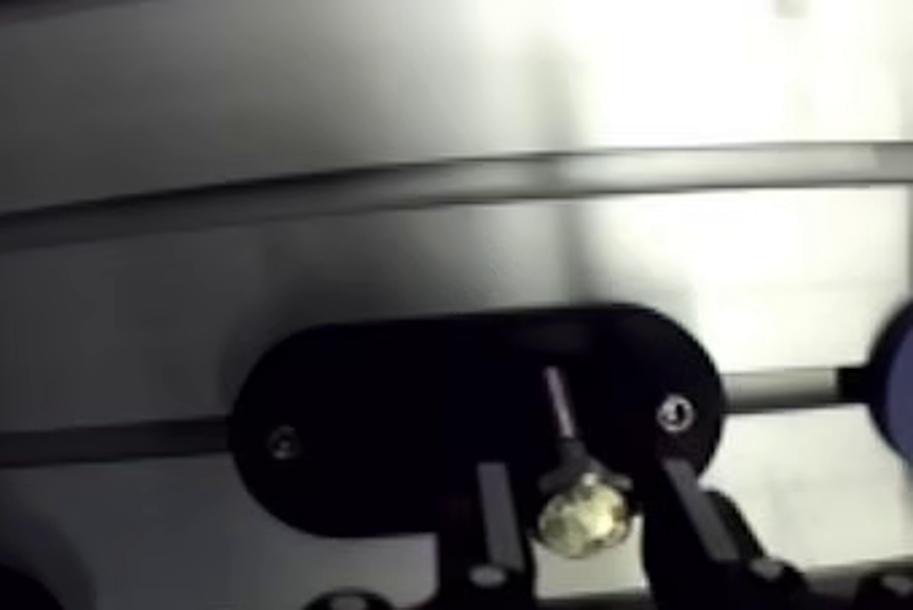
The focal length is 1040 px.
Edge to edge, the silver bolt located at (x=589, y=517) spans 1.5 cm.
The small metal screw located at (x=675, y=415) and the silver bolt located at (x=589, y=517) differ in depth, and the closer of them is the silver bolt.
